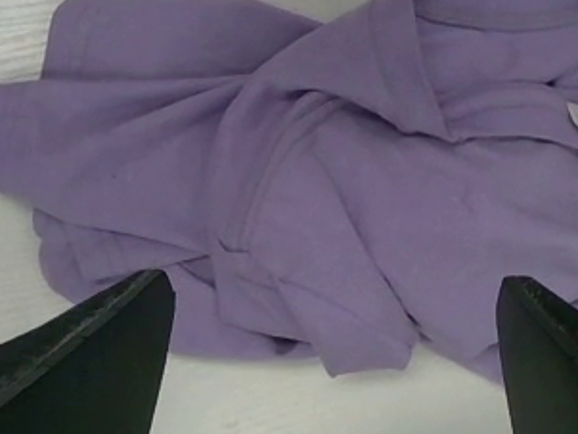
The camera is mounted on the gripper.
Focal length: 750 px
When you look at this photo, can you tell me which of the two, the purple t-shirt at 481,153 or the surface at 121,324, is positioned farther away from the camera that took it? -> The purple t-shirt at 481,153.
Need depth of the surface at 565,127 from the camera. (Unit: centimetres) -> 36.4 cm.
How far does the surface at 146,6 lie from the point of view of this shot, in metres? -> 0.376 m.
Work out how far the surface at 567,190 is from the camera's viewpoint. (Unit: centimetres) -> 36.0 cm.
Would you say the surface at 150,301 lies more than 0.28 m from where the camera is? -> No.
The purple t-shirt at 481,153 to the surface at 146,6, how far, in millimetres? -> 180 mm.
